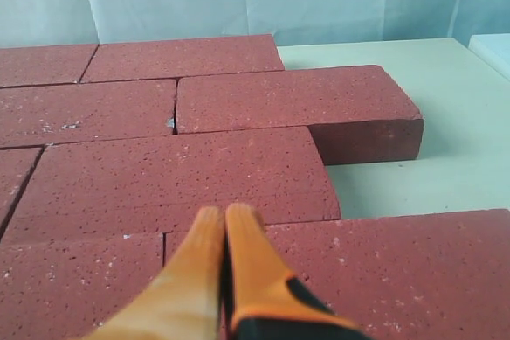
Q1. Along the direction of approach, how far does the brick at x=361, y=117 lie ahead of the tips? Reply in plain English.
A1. About 281 mm.

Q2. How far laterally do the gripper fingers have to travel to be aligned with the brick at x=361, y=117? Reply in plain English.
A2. Maybe 129 mm to the right.

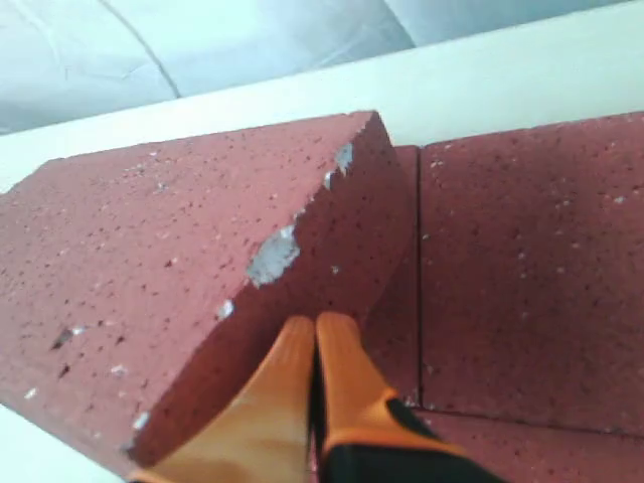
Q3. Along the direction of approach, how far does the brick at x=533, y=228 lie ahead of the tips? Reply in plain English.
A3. About 79 mm.

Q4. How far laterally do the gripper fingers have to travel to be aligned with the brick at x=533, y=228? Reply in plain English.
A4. Maybe 85 mm to the right.

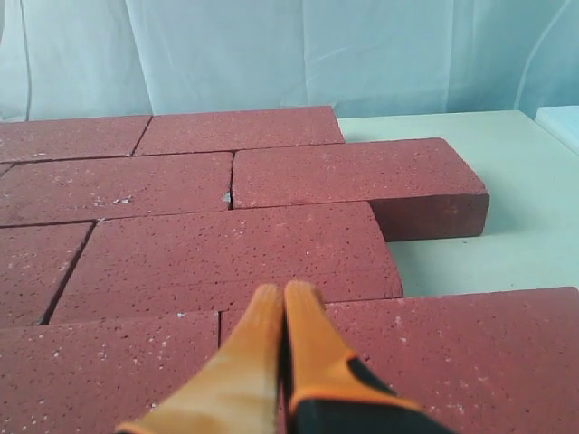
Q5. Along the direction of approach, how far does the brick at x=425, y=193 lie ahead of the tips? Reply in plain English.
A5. About 278 mm.

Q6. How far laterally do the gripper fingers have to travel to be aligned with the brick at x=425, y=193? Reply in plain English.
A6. Maybe 128 mm to the right.

